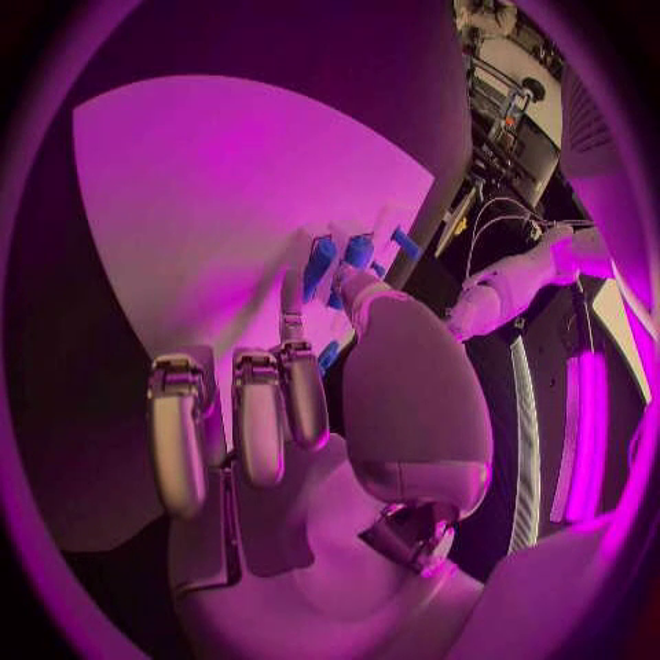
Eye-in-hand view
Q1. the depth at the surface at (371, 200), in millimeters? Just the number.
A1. 162

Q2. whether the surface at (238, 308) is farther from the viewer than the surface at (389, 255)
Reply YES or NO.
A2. NO

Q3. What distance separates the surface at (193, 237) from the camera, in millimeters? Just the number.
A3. 69

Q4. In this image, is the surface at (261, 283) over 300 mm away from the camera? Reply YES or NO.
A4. NO

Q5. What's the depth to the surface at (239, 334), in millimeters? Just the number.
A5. 138

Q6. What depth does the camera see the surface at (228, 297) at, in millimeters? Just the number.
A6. 108

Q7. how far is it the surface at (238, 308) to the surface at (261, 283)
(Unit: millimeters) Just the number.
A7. 22

